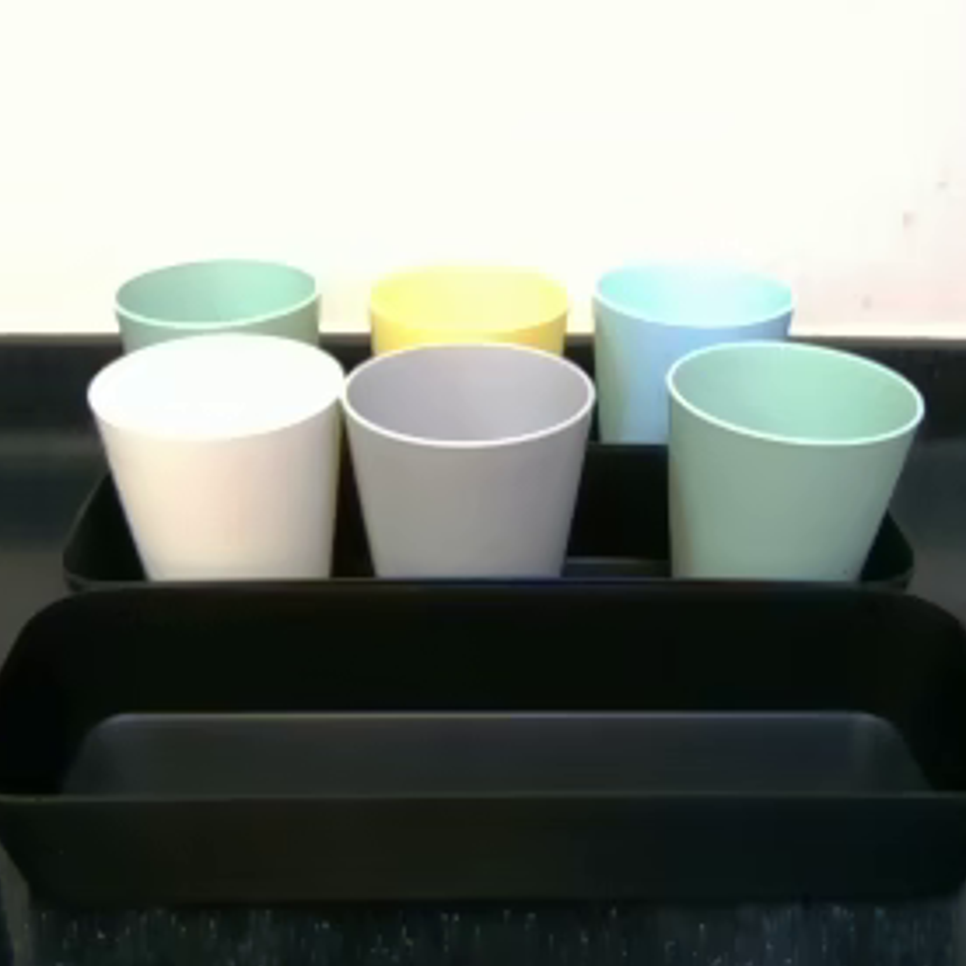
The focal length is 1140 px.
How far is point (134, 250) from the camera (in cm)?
46.5
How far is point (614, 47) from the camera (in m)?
0.419
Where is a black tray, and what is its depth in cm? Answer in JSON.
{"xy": [250, 743], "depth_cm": 33.2}
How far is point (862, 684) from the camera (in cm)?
33.4
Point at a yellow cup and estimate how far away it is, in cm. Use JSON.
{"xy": [460, 302], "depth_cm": 42.0}
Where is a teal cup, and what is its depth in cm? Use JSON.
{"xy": [757, 453], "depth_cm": 31.4}
